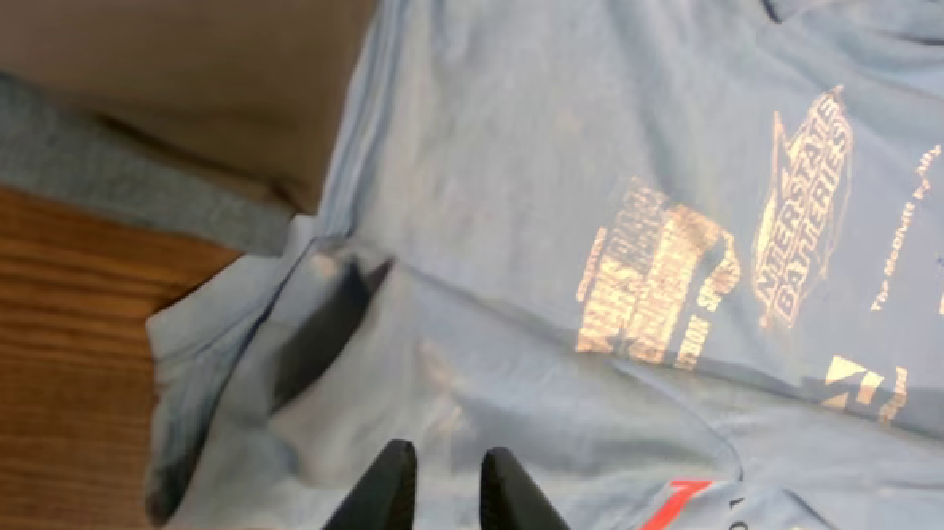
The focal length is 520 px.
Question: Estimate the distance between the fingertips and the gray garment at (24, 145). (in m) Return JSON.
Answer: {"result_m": 0.147}

